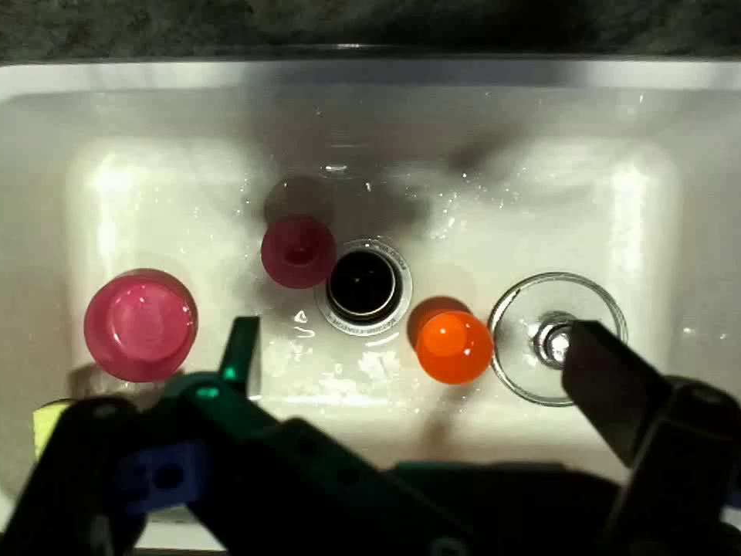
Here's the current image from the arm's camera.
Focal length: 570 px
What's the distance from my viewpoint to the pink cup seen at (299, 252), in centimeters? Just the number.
57.0
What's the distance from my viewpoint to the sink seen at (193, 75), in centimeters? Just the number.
46.4
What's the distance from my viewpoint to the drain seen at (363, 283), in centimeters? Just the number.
65.7
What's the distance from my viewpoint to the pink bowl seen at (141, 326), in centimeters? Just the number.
66.4
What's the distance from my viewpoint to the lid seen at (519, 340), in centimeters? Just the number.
64.0
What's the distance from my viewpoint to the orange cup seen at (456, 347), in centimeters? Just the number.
56.8
